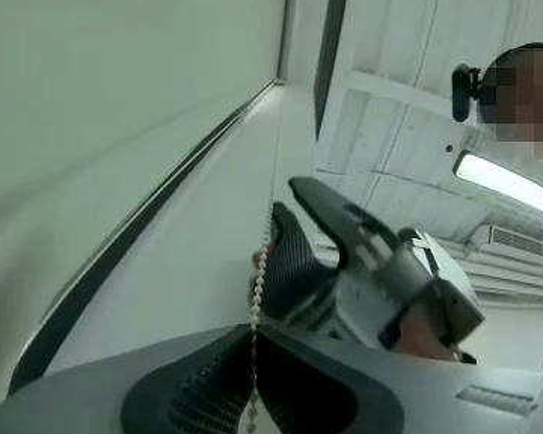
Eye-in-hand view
Between the surface at (438, 240) and the surface at (270, 267), the object deeper in the scene is the surface at (438, 240).
From the viewpoint of this photo, the surface at (245, 137) is 546 mm away.
The surface at (171, 97) has a depth from the camera of 275 mm.
The surface at (447, 229) is at a depth of 1947 mm.
The front-to-back separation from the surface at (401, 281) back to the surface at (157, 252) is 125 mm.
